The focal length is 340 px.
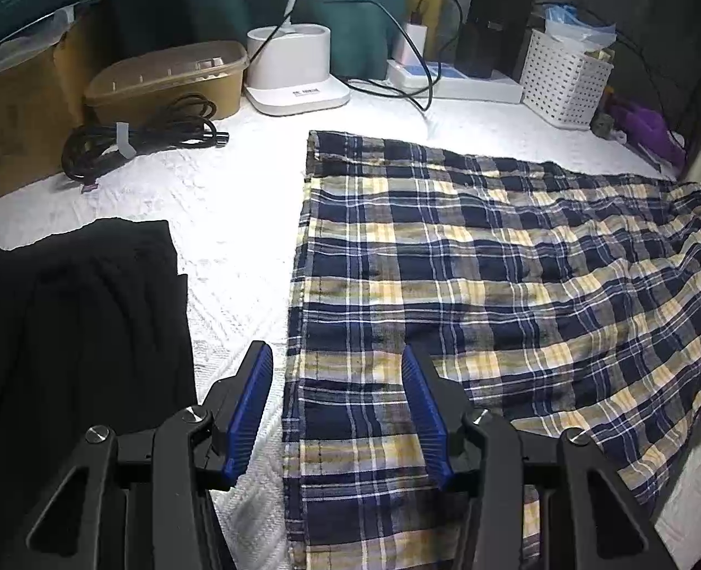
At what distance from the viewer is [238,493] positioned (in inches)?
4.59

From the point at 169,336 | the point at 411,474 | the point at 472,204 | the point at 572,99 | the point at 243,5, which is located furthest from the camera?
the point at 572,99

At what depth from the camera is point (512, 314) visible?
0.170 metres

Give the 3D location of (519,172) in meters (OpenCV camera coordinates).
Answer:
(0.139, -0.090, 0.239)

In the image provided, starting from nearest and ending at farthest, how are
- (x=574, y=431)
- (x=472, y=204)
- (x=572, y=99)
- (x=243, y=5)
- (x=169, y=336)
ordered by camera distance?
1. (x=574, y=431)
2. (x=169, y=336)
3. (x=472, y=204)
4. (x=243, y=5)
5. (x=572, y=99)

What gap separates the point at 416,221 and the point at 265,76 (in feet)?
0.756

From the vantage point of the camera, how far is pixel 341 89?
311 mm

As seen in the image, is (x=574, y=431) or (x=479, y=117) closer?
(x=574, y=431)

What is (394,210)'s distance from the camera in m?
0.205

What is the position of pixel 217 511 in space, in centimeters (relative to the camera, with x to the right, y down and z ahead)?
(-5.4, 9.6, 10.9)

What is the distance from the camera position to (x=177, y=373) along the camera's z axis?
0.446 ft

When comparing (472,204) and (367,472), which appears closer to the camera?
(367,472)

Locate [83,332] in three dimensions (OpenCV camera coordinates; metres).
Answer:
(-0.129, 0.026, 0.125)

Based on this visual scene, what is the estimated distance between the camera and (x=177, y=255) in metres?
0.180

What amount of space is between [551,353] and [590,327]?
3.6 cm

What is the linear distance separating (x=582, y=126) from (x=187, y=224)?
501 mm

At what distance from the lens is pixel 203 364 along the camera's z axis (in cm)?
14.8

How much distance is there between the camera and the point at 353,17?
0.273 meters

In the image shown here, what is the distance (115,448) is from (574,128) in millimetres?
538

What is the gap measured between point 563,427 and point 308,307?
0.142m

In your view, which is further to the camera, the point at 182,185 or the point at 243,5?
the point at 243,5

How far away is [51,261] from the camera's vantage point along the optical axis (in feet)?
0.459

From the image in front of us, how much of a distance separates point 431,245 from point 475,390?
0.283ft
